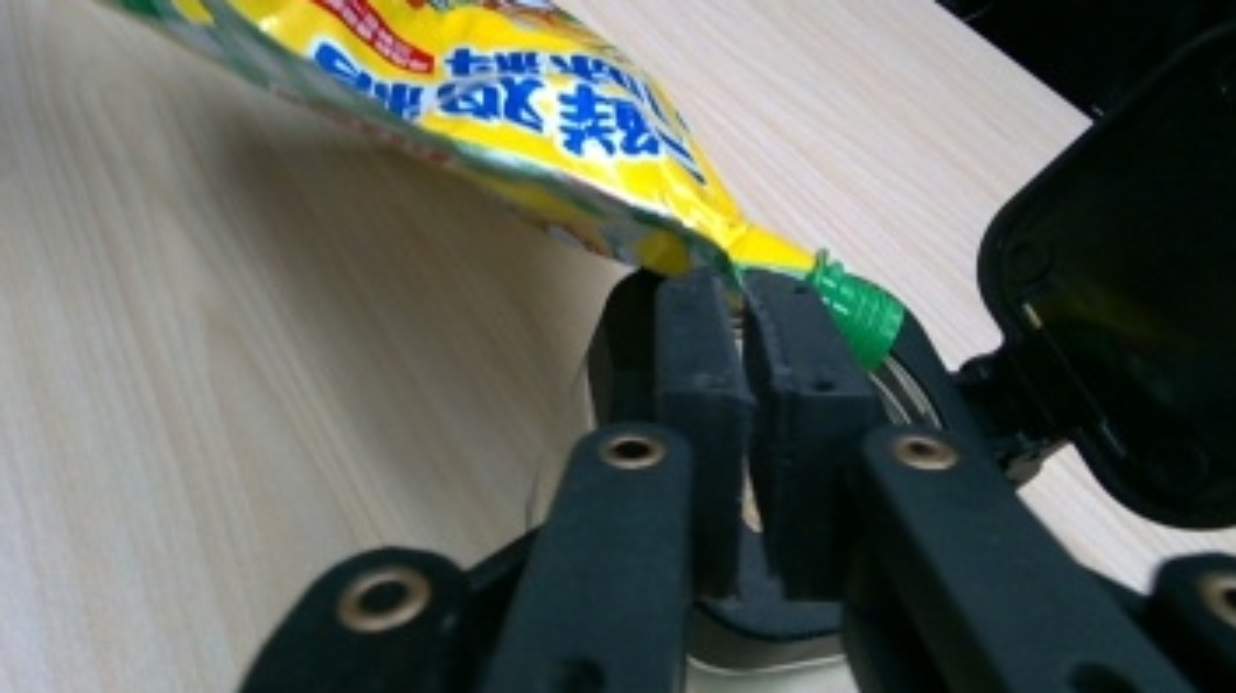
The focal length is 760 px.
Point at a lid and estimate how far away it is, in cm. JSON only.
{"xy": [1192, 257], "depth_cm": 12.8}
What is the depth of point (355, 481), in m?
0.188
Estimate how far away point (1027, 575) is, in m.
0.056
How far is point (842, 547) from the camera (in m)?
0.077
